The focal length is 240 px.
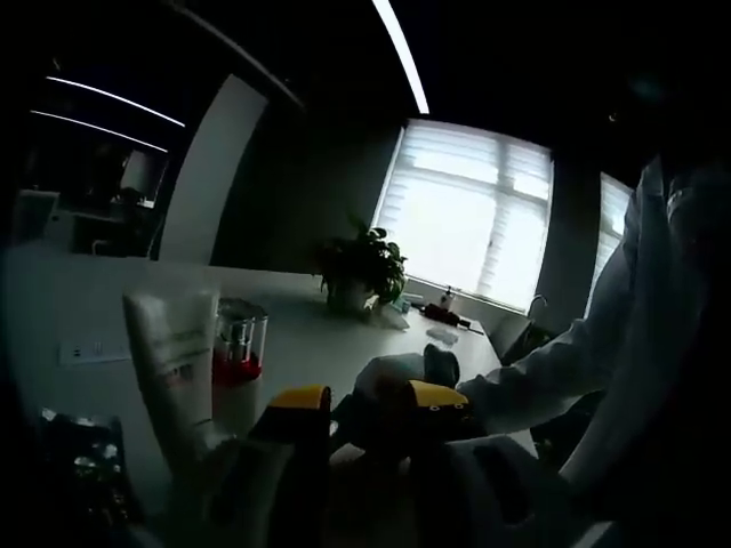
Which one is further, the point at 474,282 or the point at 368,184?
the point at 368,184

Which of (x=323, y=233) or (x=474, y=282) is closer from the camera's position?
(x=474, y=282)

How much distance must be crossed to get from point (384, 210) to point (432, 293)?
101.5 centimetres

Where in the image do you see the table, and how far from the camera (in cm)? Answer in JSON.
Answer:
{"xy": [310, 331], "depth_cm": 58.0}

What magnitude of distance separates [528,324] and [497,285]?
1.395m

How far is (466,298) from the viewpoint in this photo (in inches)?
84.05

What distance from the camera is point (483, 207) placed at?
2.126m

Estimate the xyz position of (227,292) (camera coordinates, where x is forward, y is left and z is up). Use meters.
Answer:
(0.641, 0.431, -0.056)

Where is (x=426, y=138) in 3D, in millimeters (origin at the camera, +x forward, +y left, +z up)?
(2370, -646, 1539)

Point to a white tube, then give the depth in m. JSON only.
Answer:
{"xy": [171, 353], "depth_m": 0.079}

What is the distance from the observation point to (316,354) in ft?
1.535

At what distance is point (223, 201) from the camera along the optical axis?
7.640 ft

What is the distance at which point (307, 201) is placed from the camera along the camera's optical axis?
8.968 feet

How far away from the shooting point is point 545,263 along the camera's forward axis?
6.007ft

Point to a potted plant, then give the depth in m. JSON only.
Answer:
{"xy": [363, 267], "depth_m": 0.856}

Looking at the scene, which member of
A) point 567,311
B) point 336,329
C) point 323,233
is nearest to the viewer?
point 336,329

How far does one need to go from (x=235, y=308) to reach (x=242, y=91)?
3155 millimetres

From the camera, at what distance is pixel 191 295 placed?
0.092 meters

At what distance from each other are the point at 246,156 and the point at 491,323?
323.4cm

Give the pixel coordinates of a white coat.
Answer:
(641,341)

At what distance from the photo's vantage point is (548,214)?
6.001ft

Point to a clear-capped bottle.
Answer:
[239,341]
